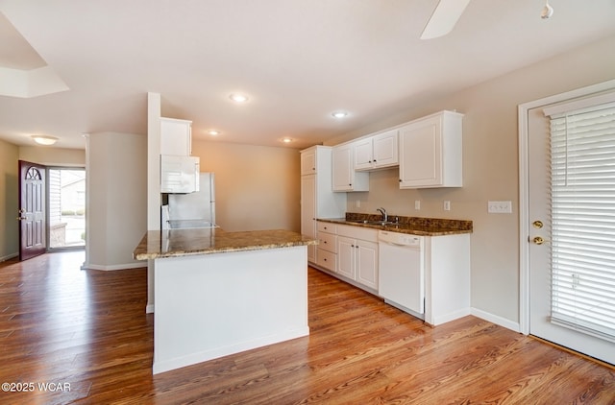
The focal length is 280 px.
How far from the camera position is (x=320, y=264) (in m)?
4.51

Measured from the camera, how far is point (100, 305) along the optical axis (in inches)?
124

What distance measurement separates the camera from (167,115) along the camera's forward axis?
12.2ft

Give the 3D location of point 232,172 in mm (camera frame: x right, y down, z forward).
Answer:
(-1511, -606, 5527)

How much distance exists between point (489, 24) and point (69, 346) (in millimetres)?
3952

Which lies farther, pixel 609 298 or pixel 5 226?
pixel 5 226

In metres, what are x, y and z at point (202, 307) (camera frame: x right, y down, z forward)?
(-0.79, 0.79, 2.07)

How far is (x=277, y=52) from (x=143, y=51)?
102cm

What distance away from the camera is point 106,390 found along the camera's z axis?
175 centimetres

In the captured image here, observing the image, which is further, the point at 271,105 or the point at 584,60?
the point at 271,105

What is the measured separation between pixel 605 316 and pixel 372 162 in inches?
102

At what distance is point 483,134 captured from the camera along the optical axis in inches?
108

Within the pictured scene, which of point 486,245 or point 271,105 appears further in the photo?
point 271,105

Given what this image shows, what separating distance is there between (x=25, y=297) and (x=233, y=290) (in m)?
3.15

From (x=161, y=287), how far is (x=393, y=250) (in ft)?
7.37

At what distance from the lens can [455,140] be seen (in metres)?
2.91

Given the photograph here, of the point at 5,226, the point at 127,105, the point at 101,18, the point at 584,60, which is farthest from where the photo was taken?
the point at 5,226

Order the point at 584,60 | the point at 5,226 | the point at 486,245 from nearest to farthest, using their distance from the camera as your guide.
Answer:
the point at 584,60, the point at 486,245, the point at 5,226

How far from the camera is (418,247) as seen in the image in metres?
2.72

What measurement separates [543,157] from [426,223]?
50.9 inches

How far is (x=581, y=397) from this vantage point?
1685 mm

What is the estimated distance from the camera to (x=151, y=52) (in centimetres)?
212

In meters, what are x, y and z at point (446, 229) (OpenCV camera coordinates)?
(1.51, 0.30, 2.99)
